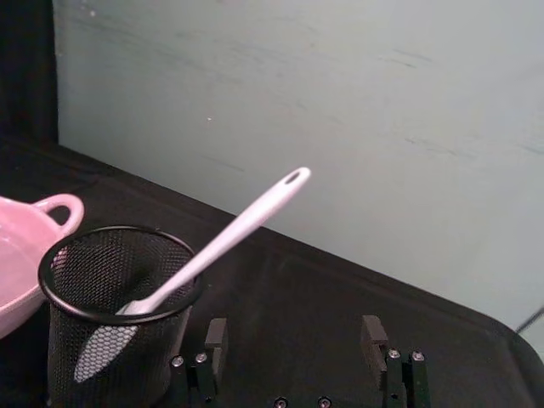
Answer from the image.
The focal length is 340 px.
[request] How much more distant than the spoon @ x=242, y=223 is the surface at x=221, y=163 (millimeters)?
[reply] 606 mm
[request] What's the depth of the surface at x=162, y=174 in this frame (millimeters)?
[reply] 857 mm
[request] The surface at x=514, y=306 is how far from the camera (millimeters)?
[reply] 748 mm
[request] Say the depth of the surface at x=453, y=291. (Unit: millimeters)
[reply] 775 mm
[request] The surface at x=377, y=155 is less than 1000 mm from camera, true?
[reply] yes
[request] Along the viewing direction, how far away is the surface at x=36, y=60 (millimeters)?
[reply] 764 mm
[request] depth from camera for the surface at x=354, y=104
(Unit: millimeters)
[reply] 677 mm
